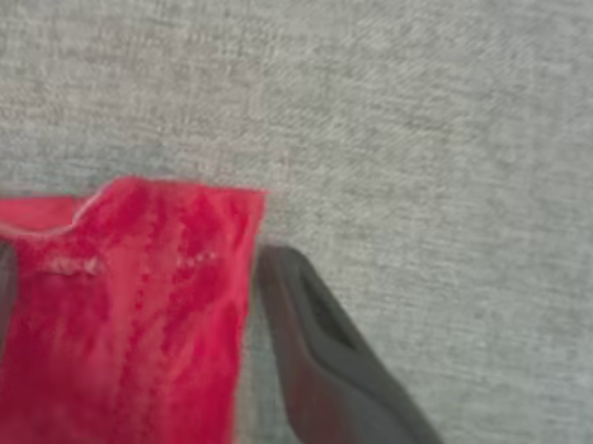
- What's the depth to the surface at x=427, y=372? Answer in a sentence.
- The surface at x=427, y=372 sits about 4.6 in away.
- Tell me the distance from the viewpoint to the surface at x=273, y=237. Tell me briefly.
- Somewhere near 4.2 in.
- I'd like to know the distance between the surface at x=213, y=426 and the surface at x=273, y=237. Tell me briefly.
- Close to 1.3 in.
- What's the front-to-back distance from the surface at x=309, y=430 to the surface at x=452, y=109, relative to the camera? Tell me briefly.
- 1.1 in, approximately.
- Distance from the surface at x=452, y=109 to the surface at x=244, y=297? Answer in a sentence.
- I get 1.9 in.
